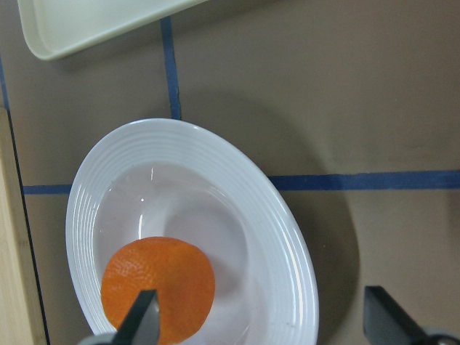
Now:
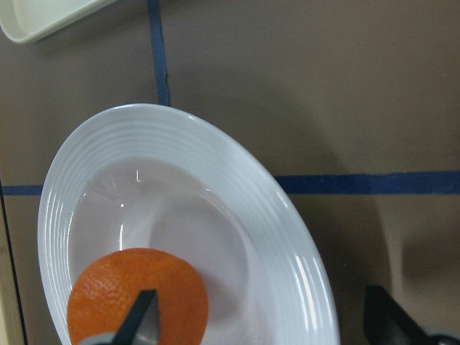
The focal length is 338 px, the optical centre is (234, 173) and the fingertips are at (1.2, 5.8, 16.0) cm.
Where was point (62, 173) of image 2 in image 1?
[90, 175]
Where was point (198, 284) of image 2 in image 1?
[206, 264]
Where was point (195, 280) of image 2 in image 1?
[205, 261]
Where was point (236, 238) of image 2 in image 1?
[238, 227]
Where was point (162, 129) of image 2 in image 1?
[176, 139]
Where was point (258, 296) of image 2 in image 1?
[256, 273]
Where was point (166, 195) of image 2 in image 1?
[178, 192]
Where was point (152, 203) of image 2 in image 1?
[166, 198]
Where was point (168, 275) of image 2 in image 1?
[183, 257]
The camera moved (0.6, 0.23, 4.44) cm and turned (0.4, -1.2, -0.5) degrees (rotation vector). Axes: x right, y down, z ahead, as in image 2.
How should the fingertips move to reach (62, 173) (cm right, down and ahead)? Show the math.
Same point in image 1: (90, 175)
Lens distortion: small
Corrected for the turn = (90, 175) rotated by (-0.4, 1.2, 0.5) degrees = (98, 176)
Parallax in x = 98 - 62 = 36 px
Pixels from centre = 98 - 234 = -136 px
Depth = (focal length * move right - pixels from centre * move ahead) / parallax = (338 * 0.6 - (-136) * 4.44) / 36 = (202.8 - (-603.84)) / 36 = 806.64 / 36 = 22.4 cm
Right of the camera = (x - centre x) * depth / focal length = (62 - 234) * 22.4 / 338 = -11.4 cm
Down from the camera = (y - centre y) * depth / focal length = (173 - 173) * 22.4 / 338 = 0.0 cm
From the fingertips = (right, down, depth) - fingertips = (-11.4, 0.0, 22.4) - (1.2, 5.8, 16.0) = (-12.6, -5.8, 6.4) cm
Would the fingertips close on that exact spot? no
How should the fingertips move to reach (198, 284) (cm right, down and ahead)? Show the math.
Same point in image 1: (206, 264)
Lens distortion: small
Corrected for the turn = (206, 264) rotated by (-0.4, 1.2, 0.5) degrees = (212, 266)
Parallax in y = 266 - 284 = -18 px
Pixels from centre = 266 - 173 = 93 px
Depth = (focal length * move down - pixels from centre * move ahead) / parallax = (338 * 0.23 - 93 * 4.44) / (-18) = (77.74 - 412.92) / (-18) = -335.18 / (-18) = 18.6 cm
Right of the camera = (x - centre x) * depth / focal length = (198 - 234) * 18.6 / 338 = -2.0 cm
Down from the camera = (y - centre y) * depth / focal length = (284 - 173) * 18.6 / 338 = 6.1 cm
From the fingertips = (right, down, depth) - fingertips = (-2.0, 6.1, 18.6) - (1.2, 5.8, 16.0) = (-3.2, 0.3, 2.6) cm
Would the fingertips close on that exact spot? no
